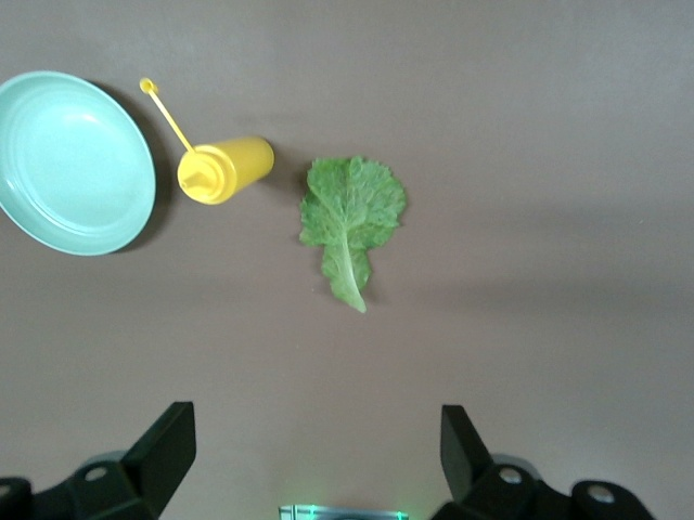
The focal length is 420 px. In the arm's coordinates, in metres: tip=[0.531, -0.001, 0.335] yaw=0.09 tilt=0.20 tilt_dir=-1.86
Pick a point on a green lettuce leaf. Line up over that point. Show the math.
Green lettuce leaf: pixel (352, 205)
Going straight down, the gripper lands at: (358, 229)
Offset right in the image ≈ -0.006 m
Offset up in the image ≈ 0.028 m
Image right, in the arm's axes = (cos(yaw), sin(yaw)) = (cos(0.09), sin(0.09)) = (0.996, 0.090)
Image up, in the arm's axes = (-sin(yaw), cos(yaw)) = (-0.090, 0.996)
Move = offset right × image right + offset up × image up = -0.006 × (0.996, 0.090) + 0.028 × (-0.090, 0.996) = (-0.008, 0.027) m
Target = tip + move = (0.531, -0.001) + (-0.008, 0.027) = (0.523, 0.026) m
Distance to move = √((-0.008)² + 0.027²) = 0.028 m
Already lined up (within 0.02 m)? 0.028 ≥ 0.02, so no
